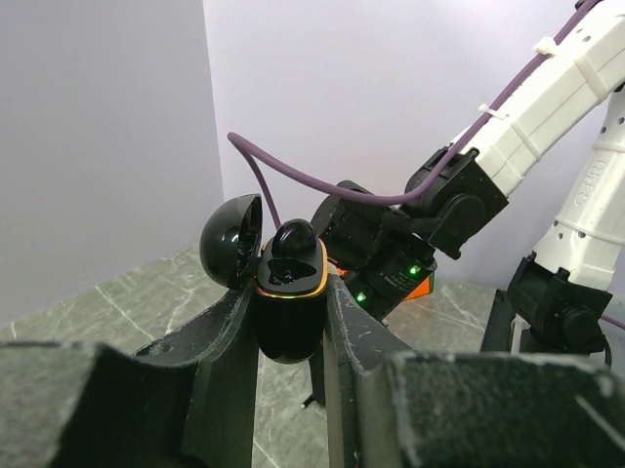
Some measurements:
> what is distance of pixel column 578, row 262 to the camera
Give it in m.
0.37m
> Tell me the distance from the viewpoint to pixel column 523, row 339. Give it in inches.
19in
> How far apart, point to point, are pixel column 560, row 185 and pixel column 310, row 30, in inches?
21in
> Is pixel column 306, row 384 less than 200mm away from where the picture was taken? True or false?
false
